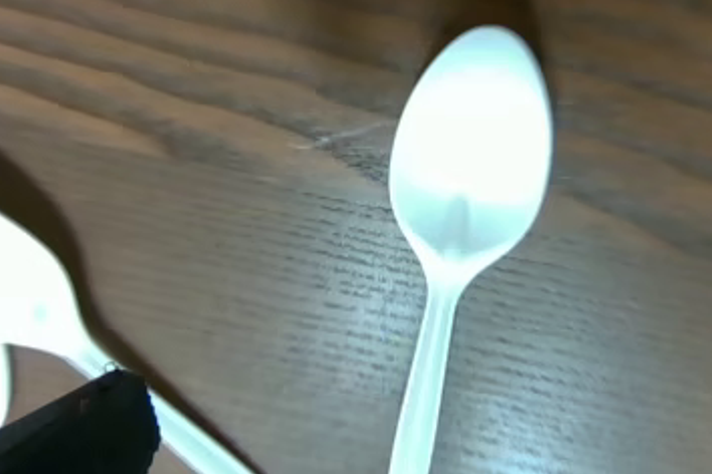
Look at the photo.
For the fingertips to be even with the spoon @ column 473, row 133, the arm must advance 7.2 cm.
